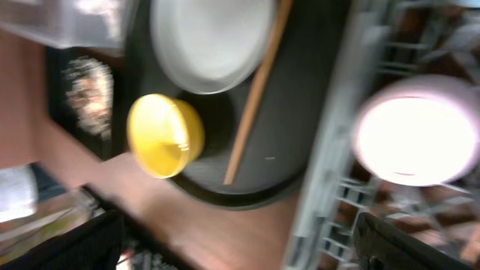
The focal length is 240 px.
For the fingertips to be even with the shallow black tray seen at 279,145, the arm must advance one hundred ninety millimetres.
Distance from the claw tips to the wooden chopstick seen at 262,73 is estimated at two hundred twenty millimetres.
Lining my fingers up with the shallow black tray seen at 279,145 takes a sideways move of forty-nine millimetres to the right.
